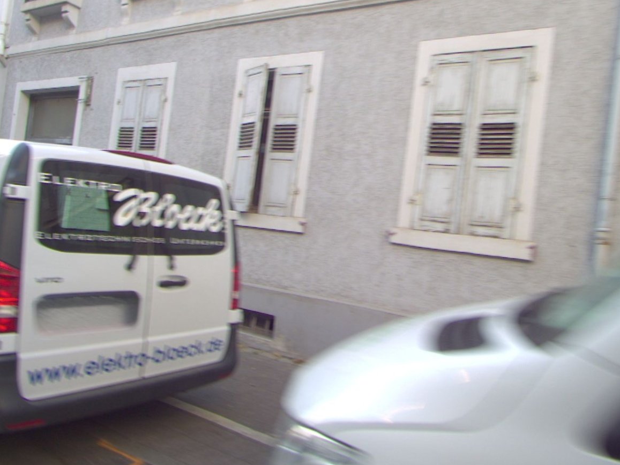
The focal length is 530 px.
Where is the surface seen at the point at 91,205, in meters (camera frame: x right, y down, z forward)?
(-1.23, -0.14, 3.16)

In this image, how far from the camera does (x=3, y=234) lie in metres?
2.87

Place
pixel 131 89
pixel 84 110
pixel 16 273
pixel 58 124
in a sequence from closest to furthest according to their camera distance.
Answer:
pixel 16 273
pixel 131 89
pixel 84 110
pixel 58 124

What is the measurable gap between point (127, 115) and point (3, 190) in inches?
231

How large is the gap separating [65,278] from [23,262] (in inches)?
8.8

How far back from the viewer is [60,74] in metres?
9.70

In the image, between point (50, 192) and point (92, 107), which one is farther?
point (92, 107)

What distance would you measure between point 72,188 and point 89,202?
0.18m

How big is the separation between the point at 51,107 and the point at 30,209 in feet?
27.4

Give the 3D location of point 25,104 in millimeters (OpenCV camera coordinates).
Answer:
(-5257, -2286, 10540)

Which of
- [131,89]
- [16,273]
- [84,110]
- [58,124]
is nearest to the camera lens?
[16,273]

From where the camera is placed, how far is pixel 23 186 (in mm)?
2962

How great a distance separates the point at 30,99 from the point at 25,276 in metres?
8.88

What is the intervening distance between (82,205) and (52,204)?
15 cm

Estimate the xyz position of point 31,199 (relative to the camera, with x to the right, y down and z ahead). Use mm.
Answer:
(-1462, -162, 2976)

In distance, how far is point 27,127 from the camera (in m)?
10.5

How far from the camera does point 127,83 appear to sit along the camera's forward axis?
8490mm

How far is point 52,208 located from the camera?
118 inches

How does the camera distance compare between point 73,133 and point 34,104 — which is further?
point 34,104

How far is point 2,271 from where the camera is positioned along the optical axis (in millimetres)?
2834

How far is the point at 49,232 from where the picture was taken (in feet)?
9.79

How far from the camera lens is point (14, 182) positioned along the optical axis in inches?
114
